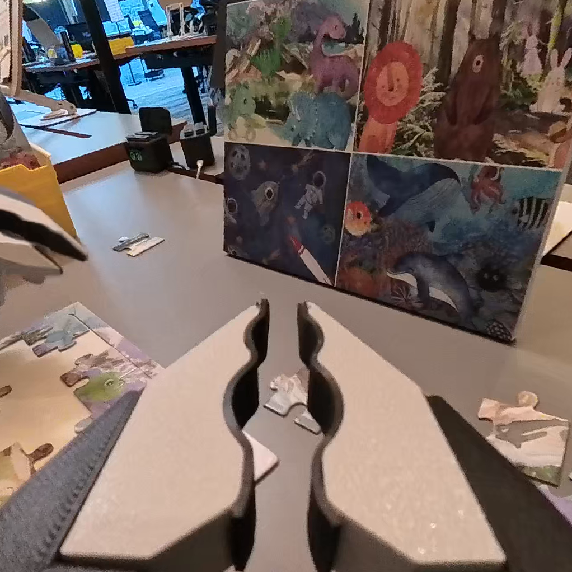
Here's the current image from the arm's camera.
Give me the range from the camera to the surface at (270, 257).
Around 0.449 m.
Given the surface at (212, 420) and the surface at (566, 490), return the one farther from the camera.
The surface at (566, 490).
If you stretched a string from the surface at (566, 490) straight to the surface at (334, 453), how long would it be?
Around 0.200 m.
